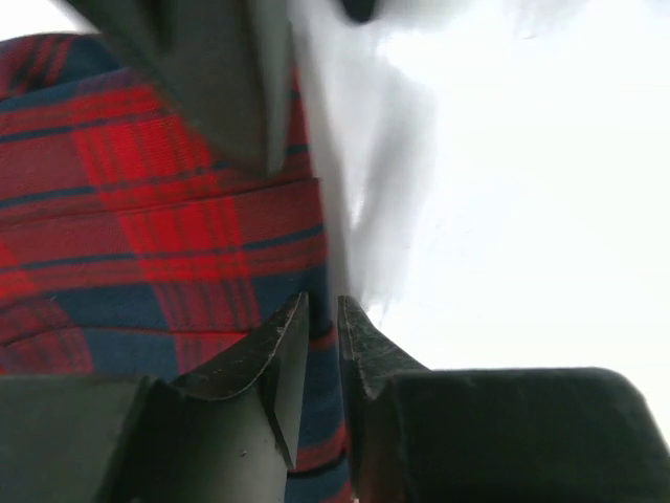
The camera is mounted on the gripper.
**Question:** Give the depth of the spot at 303,139 relative to the camera. Answer in cm.
**Answer:** 14.5 centimetres

**Question:** How far away from the viewer does the spot at 625,86 sit in cm?
**Answer:** 14.4 centimetres

**Question:** What's the depth to the spot at 508,357 in cm?
**Answer:** 17.5 centimetres

**Question:** Determine whether the spot at 208,160 is positioned farther from the camera than the spot at 599,319. Return a boolean.
**Answer:** false

**Question:** Distance of the spot at 508,357 relative to the spot at 599,319 in cm?
**Answer:** 3.9 centimetres

